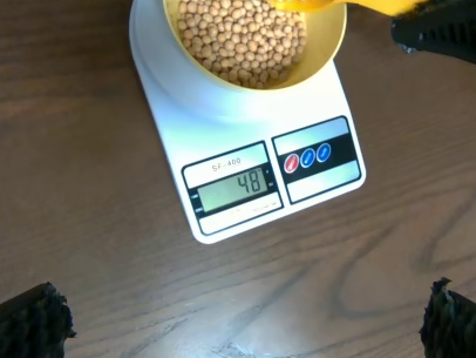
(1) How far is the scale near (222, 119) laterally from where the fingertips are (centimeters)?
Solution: left 1.9 centimeters
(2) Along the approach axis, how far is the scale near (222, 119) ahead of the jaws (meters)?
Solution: approximately 0.192 meters
